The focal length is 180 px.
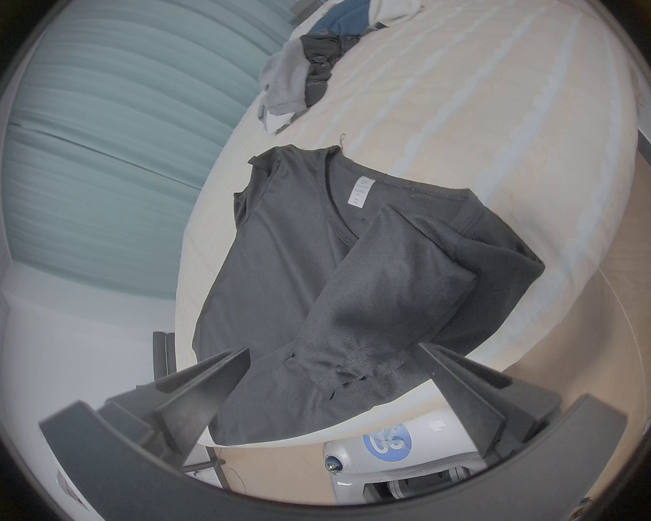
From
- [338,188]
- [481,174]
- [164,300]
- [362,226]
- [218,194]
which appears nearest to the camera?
[481,174]

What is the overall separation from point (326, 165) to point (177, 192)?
5.739 ft

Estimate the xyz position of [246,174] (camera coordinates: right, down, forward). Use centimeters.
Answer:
(-21.3, -22.8, 43.9)

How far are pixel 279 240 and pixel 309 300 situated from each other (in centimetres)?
10.2

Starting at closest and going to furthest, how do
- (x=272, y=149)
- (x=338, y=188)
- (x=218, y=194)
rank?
(x=338, y=188) < (x=272, y=149) < (x=218, y=194)

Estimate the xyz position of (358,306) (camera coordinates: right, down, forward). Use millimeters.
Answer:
(24, 33, 129)

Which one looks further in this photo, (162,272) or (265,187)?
(162,272)

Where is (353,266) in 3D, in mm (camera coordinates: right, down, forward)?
(22, 5, 142)

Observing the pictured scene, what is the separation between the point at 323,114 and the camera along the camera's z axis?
26.1 centimetres

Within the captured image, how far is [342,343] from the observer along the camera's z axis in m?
0.128

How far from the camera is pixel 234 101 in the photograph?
1.019 m

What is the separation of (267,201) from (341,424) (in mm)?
320

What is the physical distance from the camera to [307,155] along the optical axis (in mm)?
229

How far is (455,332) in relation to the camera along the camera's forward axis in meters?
0.097

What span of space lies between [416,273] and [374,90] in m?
0.259

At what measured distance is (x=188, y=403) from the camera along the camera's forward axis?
1.76 inches

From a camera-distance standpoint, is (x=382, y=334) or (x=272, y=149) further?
(x=272, y=149)

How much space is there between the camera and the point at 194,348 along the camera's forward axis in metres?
0.445

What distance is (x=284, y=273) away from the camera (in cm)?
22.2

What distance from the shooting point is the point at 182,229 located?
152.9cm

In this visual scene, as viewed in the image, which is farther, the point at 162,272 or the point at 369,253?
the point at 162,272

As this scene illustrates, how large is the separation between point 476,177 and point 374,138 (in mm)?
120

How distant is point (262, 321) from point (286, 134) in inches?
14.09
